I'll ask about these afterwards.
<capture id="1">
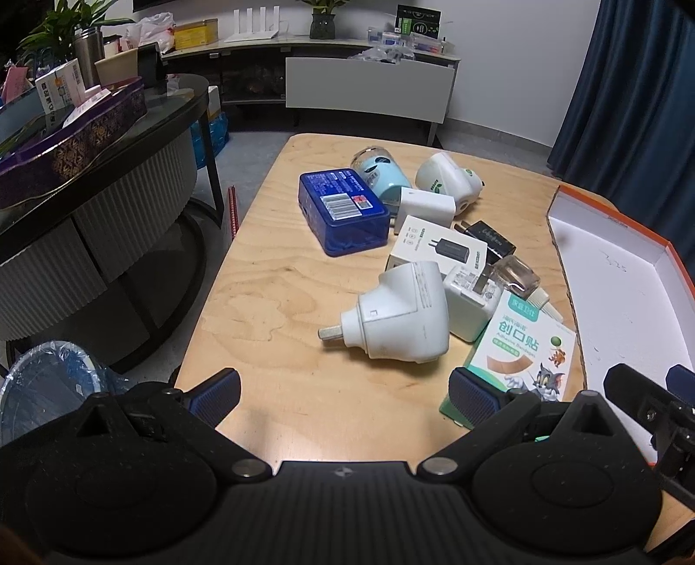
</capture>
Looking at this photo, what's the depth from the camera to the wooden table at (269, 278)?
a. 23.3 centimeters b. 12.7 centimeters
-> a
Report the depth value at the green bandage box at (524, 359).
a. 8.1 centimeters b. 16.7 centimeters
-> b
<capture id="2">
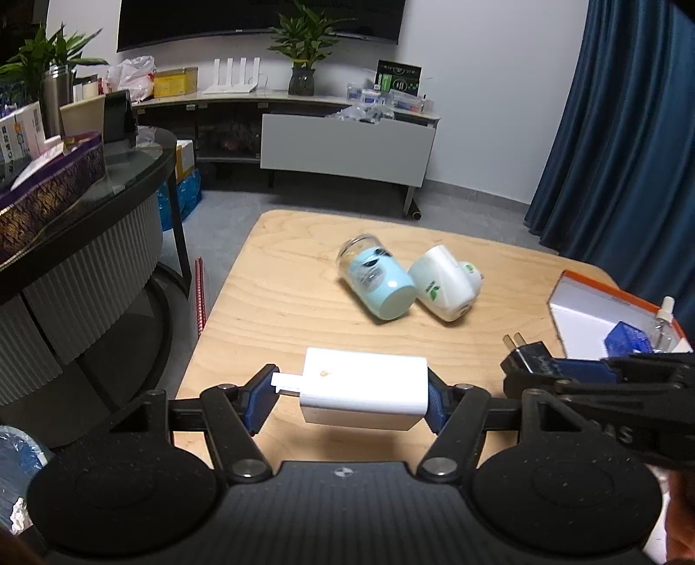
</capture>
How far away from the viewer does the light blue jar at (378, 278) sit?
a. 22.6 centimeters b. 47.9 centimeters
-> a
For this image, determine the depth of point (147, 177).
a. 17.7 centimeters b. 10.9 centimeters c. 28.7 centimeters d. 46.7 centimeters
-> c
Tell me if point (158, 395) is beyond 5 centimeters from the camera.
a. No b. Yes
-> b
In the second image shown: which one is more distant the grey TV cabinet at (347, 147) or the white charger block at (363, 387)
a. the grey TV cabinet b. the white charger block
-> a
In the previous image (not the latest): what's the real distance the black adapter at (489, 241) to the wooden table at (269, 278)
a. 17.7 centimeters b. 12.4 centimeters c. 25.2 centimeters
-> a
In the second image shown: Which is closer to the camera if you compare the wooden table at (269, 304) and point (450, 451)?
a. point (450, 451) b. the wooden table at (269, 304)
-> a
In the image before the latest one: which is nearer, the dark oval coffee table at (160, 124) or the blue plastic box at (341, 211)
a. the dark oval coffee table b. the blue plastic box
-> b
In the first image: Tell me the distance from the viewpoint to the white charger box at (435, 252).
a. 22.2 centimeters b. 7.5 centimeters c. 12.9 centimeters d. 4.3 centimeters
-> a
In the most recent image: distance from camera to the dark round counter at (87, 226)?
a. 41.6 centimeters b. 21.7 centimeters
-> b
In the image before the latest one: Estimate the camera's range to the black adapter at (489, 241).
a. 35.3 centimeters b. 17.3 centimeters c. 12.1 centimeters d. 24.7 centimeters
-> d
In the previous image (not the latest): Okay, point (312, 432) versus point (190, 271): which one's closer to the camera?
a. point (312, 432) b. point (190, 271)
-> a
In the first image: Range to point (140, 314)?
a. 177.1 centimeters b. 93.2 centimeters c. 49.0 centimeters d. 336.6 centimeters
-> c
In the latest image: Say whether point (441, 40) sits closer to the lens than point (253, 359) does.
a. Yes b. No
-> b
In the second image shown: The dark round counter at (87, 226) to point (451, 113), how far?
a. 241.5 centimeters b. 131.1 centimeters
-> b
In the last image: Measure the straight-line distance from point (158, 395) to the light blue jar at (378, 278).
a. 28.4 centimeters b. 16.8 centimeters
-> b
